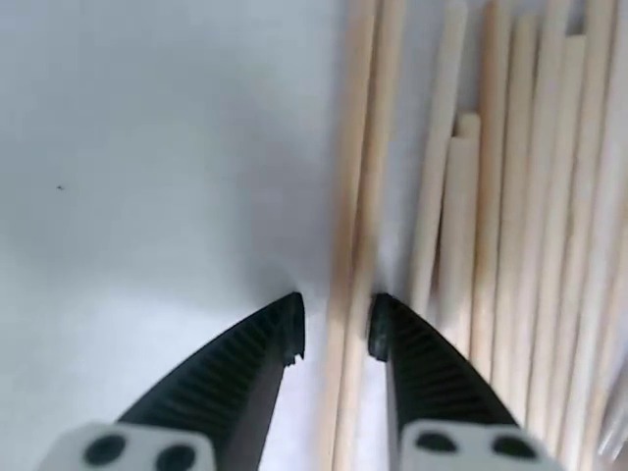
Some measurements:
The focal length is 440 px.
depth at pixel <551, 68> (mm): 105
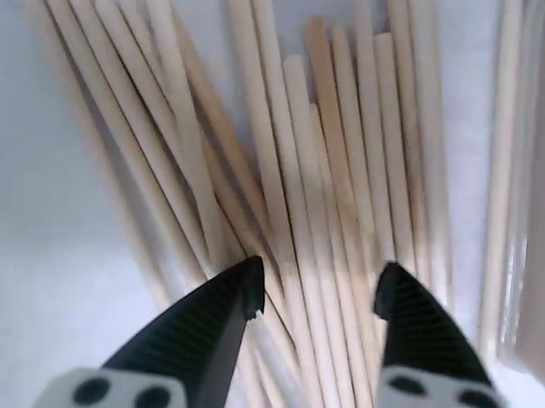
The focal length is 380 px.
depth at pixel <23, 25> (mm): 101
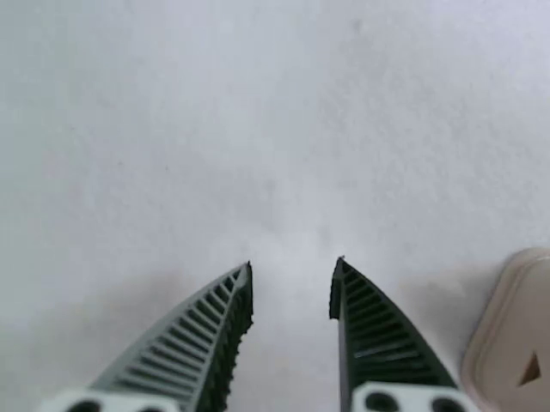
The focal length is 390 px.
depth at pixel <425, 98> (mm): 170
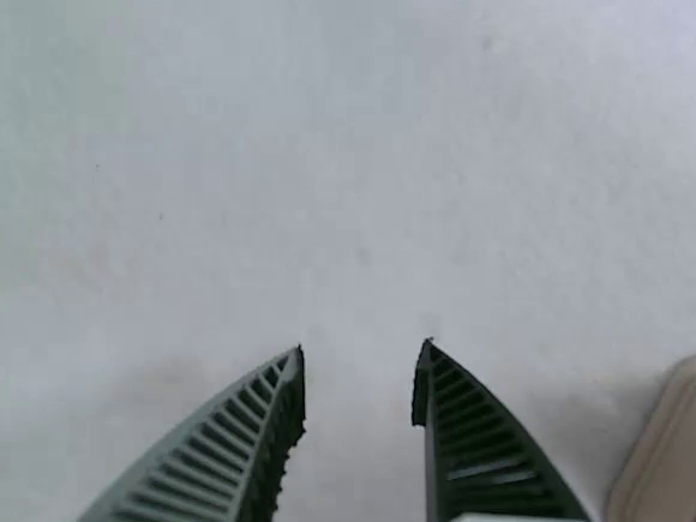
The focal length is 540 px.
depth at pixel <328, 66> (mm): 160
